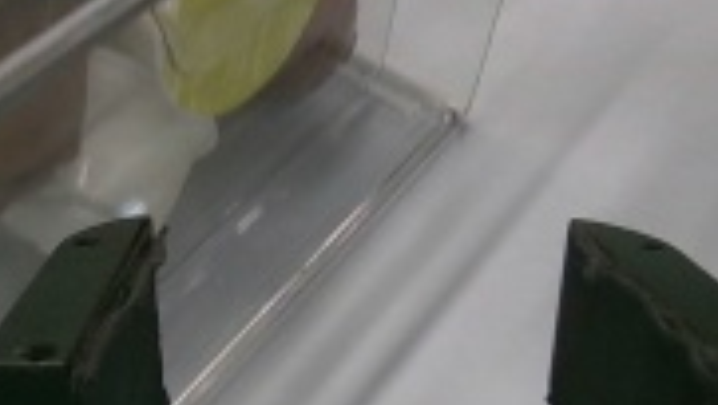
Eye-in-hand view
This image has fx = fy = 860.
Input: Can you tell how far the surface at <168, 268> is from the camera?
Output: 20.6 cm.
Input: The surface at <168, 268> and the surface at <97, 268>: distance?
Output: 11.4 cm.
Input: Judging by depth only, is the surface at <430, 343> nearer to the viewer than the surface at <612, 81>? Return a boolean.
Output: True
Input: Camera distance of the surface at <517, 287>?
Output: 21.5 cm.
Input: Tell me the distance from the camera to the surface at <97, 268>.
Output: 9.3 cm.
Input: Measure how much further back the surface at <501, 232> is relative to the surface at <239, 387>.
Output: 3.5 cm.
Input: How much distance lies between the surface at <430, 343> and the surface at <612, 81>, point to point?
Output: 11.1 cm.
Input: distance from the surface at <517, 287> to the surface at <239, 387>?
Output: 7.3 cm.
